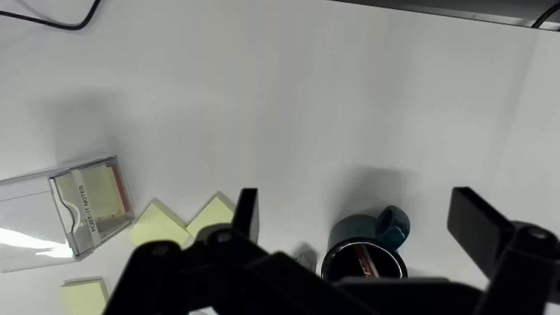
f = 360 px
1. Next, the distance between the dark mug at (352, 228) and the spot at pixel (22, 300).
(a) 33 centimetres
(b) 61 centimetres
(b)
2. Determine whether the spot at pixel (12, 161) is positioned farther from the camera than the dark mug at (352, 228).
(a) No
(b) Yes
(b)
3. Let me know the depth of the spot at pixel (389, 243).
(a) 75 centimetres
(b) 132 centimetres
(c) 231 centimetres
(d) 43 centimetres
(d)
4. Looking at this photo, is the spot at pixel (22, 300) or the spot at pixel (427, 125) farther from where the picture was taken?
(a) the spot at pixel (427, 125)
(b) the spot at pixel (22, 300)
(b)
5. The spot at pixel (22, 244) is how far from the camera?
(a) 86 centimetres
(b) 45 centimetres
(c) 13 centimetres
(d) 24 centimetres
(b)
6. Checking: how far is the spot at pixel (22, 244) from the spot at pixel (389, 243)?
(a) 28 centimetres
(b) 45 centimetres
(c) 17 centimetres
(b)
